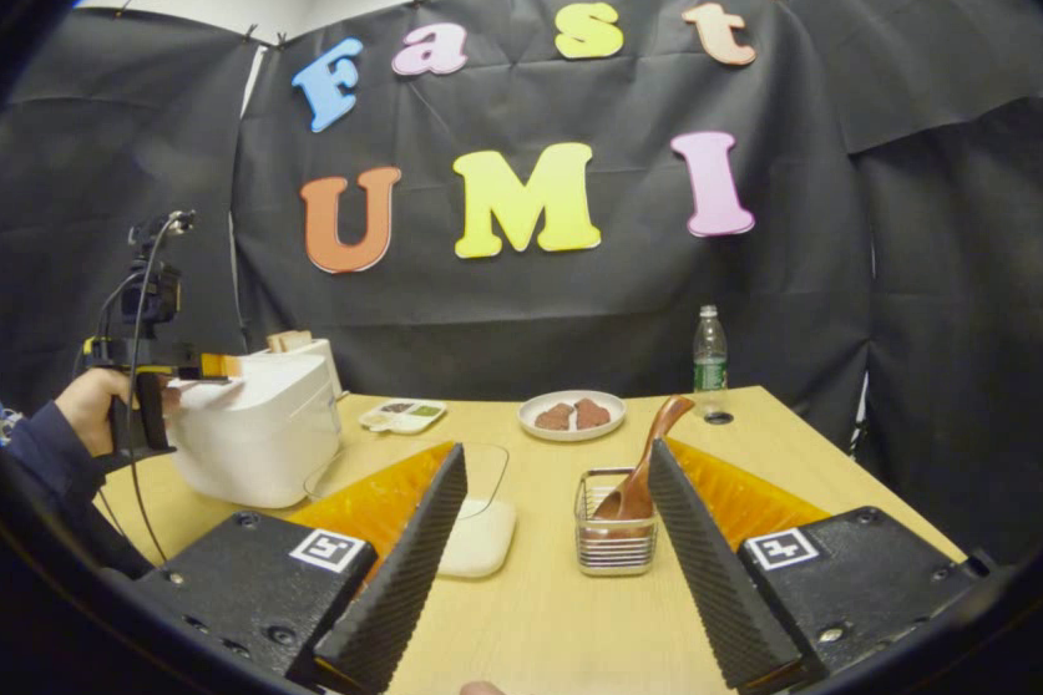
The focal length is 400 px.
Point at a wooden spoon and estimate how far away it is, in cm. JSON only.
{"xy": [626, 505], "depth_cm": 32.7}
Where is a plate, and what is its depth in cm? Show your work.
Position in the image: (536, 405)
Endpoints: (517, 416), (624, 416)
Apparent size = 624 - 517 = 107 px
Actual size ~ 20.1 cm
Depth = focal length * actual size / apparent size = 400 * 20.1 / 107 = 75.1 cm
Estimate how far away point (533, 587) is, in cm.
28.1
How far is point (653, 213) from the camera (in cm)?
92.1
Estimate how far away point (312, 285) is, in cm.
89.9
